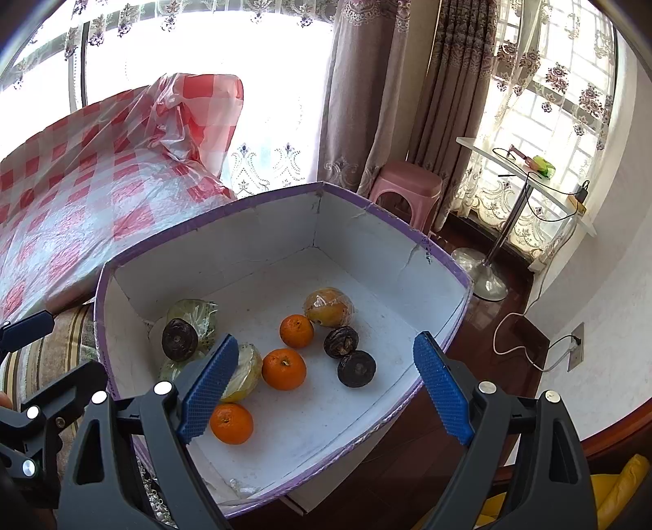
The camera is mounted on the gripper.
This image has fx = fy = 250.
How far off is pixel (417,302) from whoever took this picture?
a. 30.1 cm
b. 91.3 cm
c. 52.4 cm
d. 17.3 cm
a. 30.1 cm
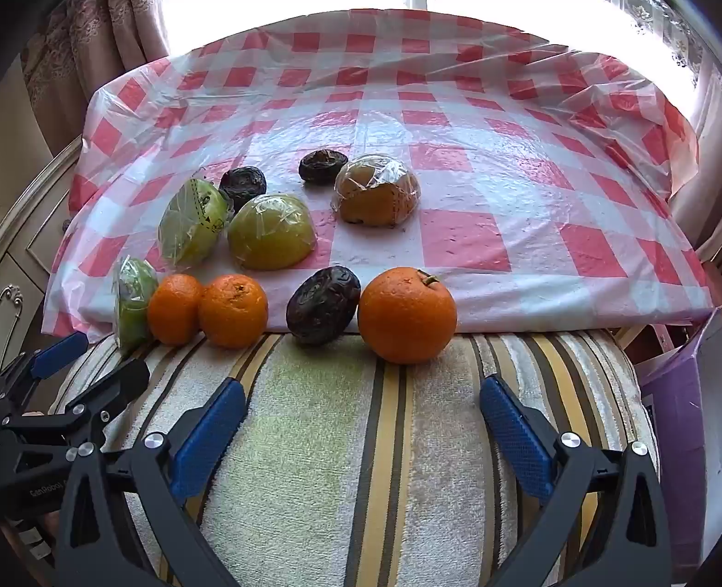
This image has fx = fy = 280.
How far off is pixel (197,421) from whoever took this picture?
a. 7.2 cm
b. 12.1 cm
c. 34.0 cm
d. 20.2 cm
a. 7.2 cm
